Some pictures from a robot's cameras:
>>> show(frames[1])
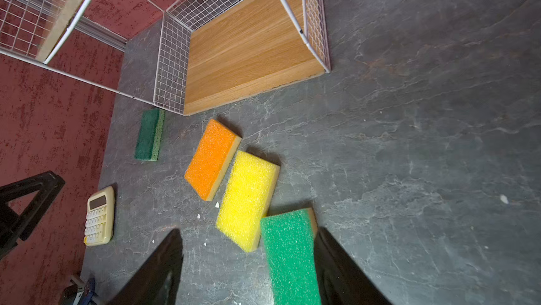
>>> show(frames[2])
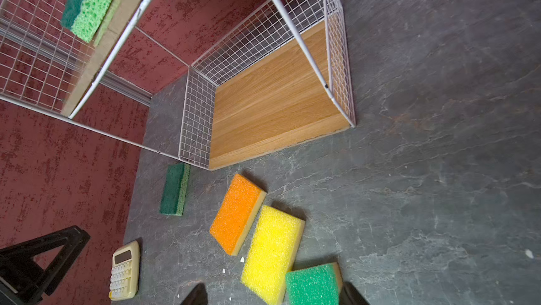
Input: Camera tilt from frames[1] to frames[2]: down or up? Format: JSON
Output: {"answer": "up"}
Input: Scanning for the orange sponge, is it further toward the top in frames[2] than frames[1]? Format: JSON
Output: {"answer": "no"}
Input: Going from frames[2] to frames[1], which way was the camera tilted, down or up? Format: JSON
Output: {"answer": "down"}
